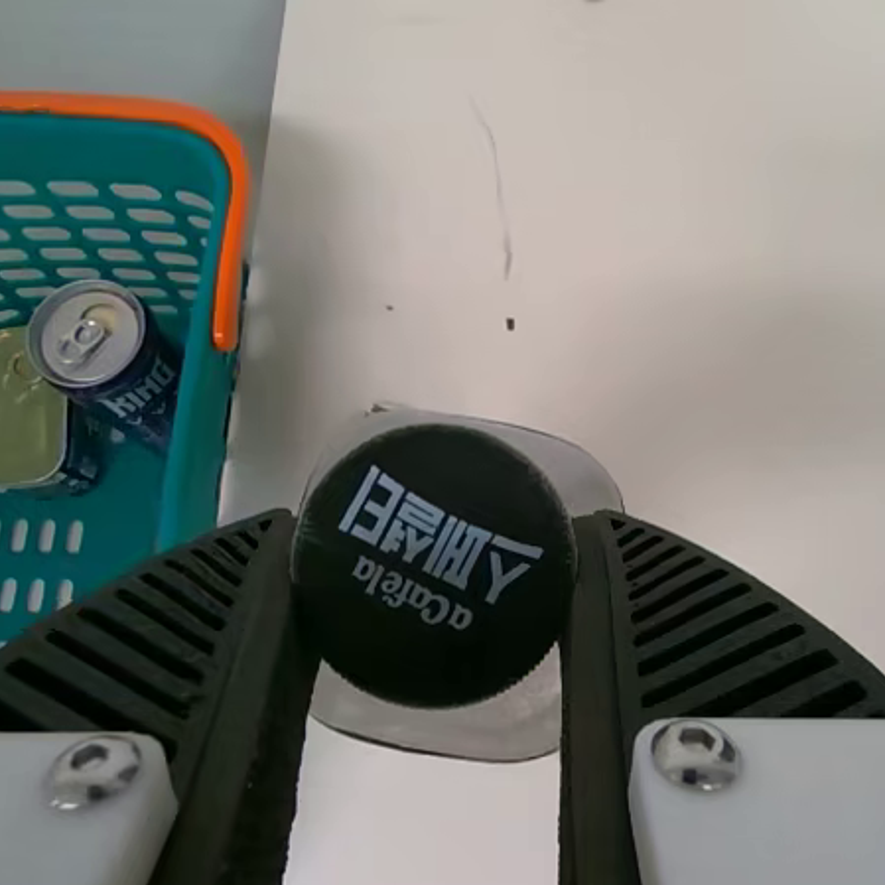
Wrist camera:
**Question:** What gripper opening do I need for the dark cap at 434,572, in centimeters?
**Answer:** approximately 4 cm

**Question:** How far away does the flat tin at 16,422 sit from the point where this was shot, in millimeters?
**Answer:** approximately 450 mm

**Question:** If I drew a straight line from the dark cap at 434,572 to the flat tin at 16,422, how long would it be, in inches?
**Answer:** approximately 17 in

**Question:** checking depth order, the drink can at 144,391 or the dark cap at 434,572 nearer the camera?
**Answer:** the dark cap

